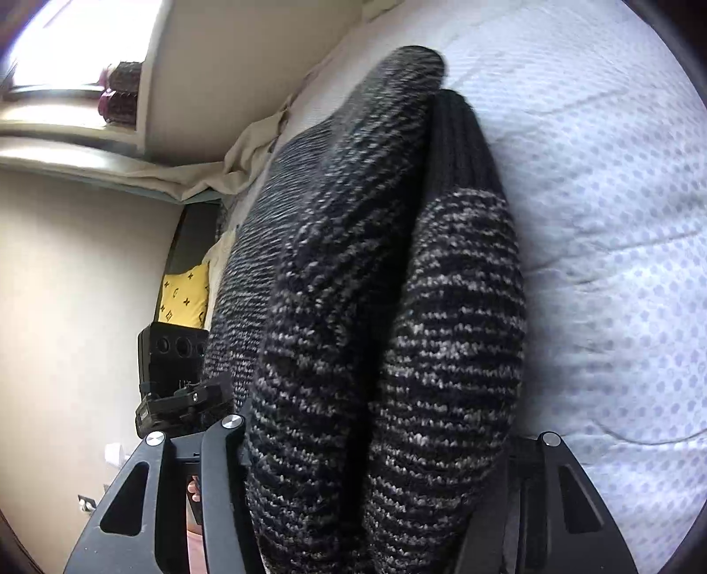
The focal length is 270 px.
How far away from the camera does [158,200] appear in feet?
3.17

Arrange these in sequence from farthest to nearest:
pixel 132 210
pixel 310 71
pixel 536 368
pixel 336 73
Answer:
pixel 132 210 > pixel 310 71 > pixel 336 73 > pixel 536 368

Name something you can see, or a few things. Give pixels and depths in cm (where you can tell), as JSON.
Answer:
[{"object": "sweater", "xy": [354, 287]}, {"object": "yellow patterned cloth", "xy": [186, 296], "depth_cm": 83.4}, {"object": "black ribbed band", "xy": [460, 146]}]

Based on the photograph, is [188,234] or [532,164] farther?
[188,234]

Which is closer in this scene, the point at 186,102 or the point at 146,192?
the point at 186,102

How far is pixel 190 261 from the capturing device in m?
1.03

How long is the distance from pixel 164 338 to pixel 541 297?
294mm

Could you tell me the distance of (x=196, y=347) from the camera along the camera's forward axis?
0.853 ft

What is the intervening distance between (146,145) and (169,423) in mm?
1103

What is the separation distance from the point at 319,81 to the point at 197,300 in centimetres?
75.2

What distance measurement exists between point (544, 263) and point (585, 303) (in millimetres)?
24

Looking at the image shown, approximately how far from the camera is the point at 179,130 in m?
0.68

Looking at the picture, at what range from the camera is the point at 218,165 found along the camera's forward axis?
0.82 metres

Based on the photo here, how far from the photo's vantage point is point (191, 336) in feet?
0.85

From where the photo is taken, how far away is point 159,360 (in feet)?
0.69

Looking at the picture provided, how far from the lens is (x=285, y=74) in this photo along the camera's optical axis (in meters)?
0.54

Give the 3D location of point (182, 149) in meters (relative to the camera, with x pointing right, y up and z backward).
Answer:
(-0.631, 0.575, -0.762)

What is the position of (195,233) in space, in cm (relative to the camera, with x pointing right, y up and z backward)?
(-69.6, 31.0, -106.4)
